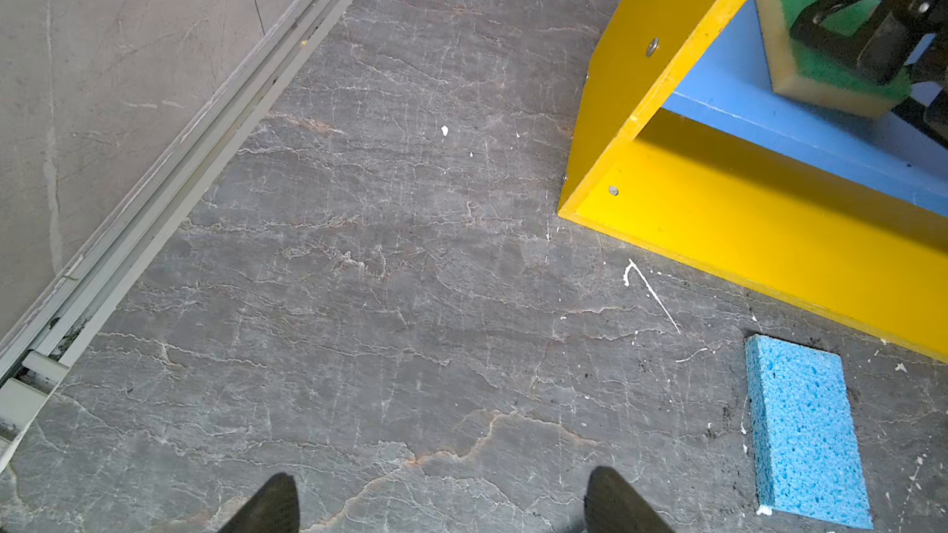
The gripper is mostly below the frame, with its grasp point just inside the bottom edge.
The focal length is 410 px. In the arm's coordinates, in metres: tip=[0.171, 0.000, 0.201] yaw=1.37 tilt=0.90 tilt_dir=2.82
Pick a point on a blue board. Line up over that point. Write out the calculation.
Blue board: at (883, 156)
Going straight down, the gripper lands at: (398, 480)
Offset right in the image ≈ 0.270 m
Offset up in the image ≈ 0.158 m
Image right, in the arm's axes = (cos(yaw), sin(yaw)) = (cos(1.37), sin(1.37)) = (0.199, 0.980)
Image up, in the arm's axes = (-sin(yaw), cos(yaw)) = (-0.980, 0.199)
Move = offset right × image right + offset up × image up = 0.270 × (0.199, 0.980) + 0.158 × (-0.980, 0.199) = (-0.101, 0.296) m
Target = tip + move = (0.171, 0.000) + (-0.101, 0.296) = (0.070, 0.296) m
Distance to move = √((-0.101)² + 0.296²) = 0.313 m
Lined up to begin with (within 0.02 m)? 0.313 ≥ 0.02, so no
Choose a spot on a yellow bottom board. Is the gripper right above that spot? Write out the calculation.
Yellow bottom board: at (721, 204)
Going straight down, the gripper lands at: (398, 480)
Offset right in the image ≈ 0.294 m
Offset up in the image ≈ 0.214 m
Image right, in the arm's axes = (cos(yaw), sin(yaw)) = (cos(1.37), sin(1.37)) = (0.199, 0.980)
Image up, in the arm's axes = (-sin(yaw), cos(yaw)) = (-0.980, 0.199)
Move = offset right × image right + offset up × image up = 0.294 × (0.199, 0.980) + 0.214 × (-0.980, 0.199) = (-0.151, 0.331) m
Target = tip + move = (0.171, 0.000) + (-0.151, 0.331) = (0.020, 0.331) m
Distance to move = √((-0.151)² + 0.331²) = 0.364 m
Lined up (within 0.02 m)? 0.364 ≥ 0.02, so no
